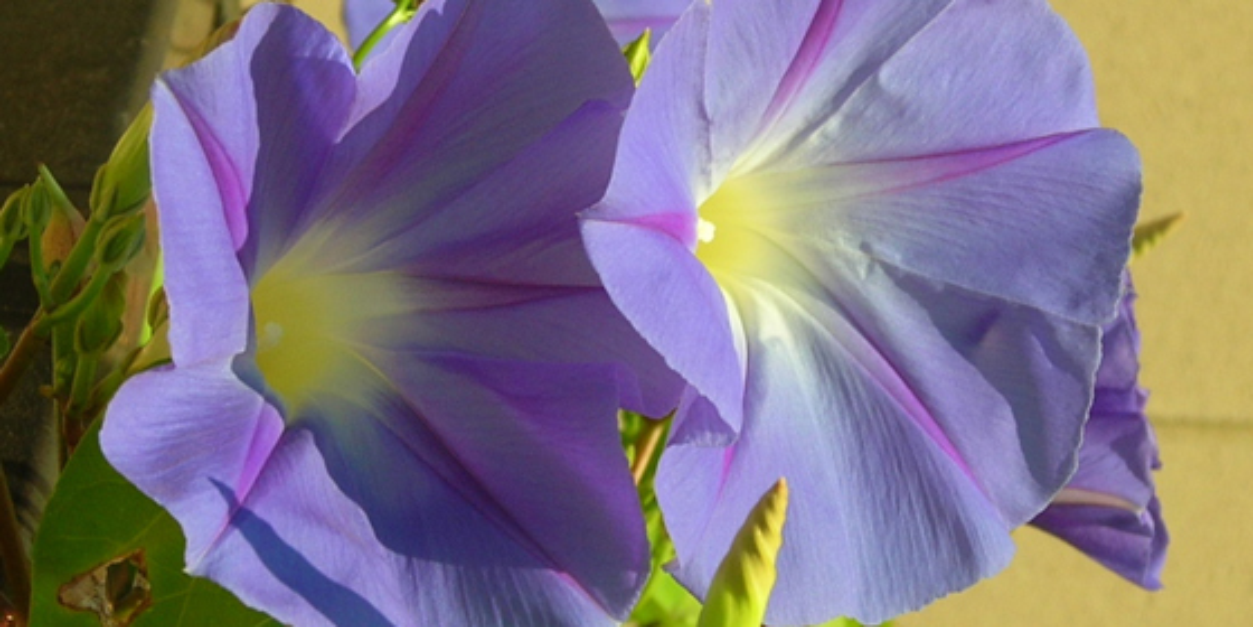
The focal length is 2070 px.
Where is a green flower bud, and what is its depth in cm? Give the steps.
Location: (126, 171)
Endpoints: (108, 218), (148, 104)
Span in the image = sqrt((148 - 108)^2 + (218 - 104)^2) = 121 px
Real span: about 1.7 cm
Depth = focal length * real span / span in the image = 2070 * 1.7 / 121 = 29.1 cm
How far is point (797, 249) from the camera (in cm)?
31.6
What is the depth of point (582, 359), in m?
0.28
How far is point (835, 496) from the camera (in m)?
0.29
